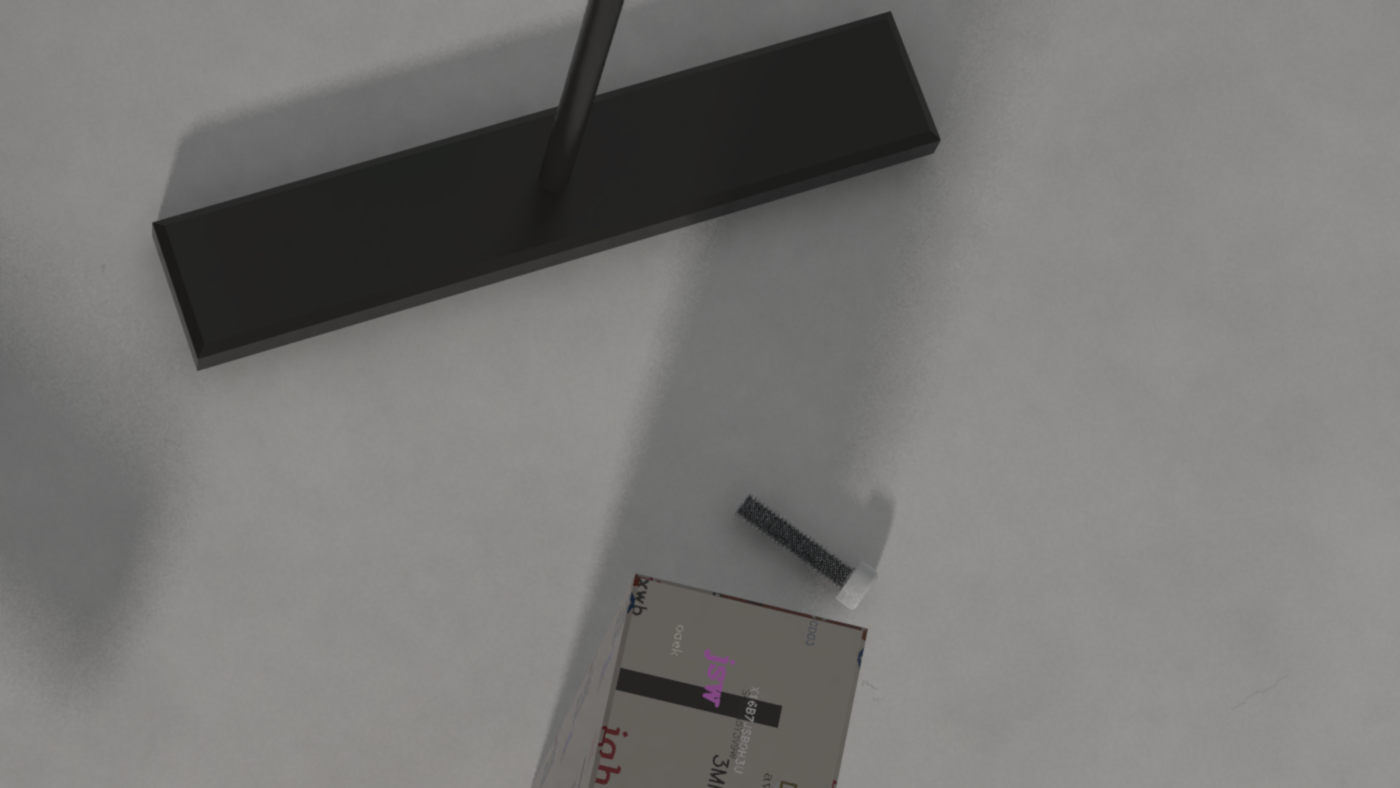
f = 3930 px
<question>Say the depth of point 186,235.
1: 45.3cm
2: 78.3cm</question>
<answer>2</answer>
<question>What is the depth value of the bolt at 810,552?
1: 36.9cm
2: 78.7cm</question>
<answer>2</answer>
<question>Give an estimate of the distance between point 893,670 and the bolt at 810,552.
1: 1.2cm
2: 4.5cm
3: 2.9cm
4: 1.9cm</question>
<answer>3</answer>
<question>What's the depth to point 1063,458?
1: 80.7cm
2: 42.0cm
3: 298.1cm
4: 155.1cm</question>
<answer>1</answer>
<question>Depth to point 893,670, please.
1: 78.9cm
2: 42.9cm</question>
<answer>1</answer>
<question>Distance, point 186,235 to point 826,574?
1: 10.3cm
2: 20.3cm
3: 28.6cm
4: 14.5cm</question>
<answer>4</answer>
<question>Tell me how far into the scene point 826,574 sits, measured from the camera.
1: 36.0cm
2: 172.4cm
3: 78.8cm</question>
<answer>3</answer>
